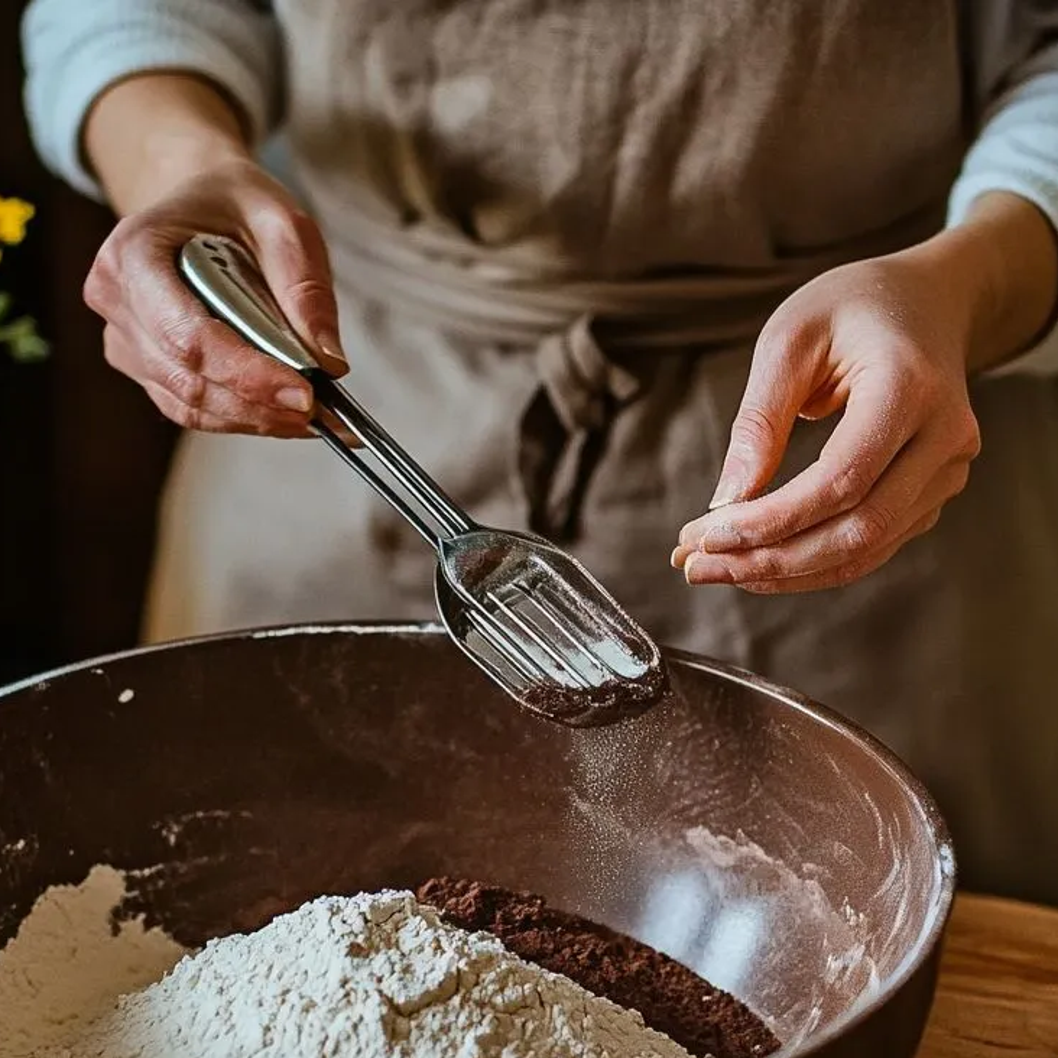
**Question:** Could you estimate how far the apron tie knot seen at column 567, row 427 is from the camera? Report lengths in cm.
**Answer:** Approx. 130.8 centimeters

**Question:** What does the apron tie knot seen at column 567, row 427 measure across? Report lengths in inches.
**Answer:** Approx. 1.5 inches

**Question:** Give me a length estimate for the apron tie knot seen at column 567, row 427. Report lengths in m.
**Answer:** Approx. 0.098 meters

